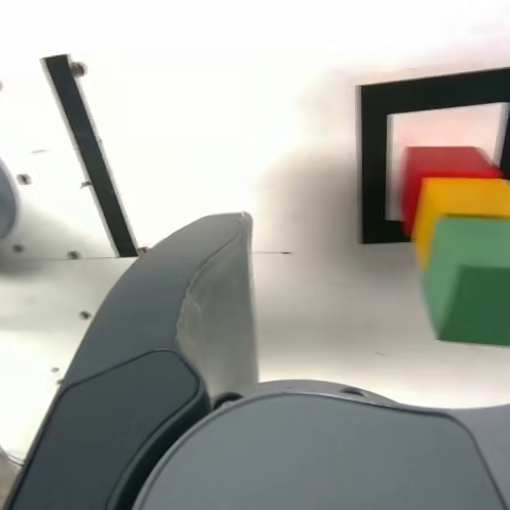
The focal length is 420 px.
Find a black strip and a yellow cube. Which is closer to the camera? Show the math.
Black strip: at (66, 87), depth ~ 26.5 cm
Yellow cube: at (445, 196), depth ~ 19.5 cm
Compare the depths: 19.5 < 26.5
Answer: yellow cube
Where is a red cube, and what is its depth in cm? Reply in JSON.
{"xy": [424, 162], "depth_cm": 22.9}
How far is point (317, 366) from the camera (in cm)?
36.4
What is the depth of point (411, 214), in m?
0.23
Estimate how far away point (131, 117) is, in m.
0.27
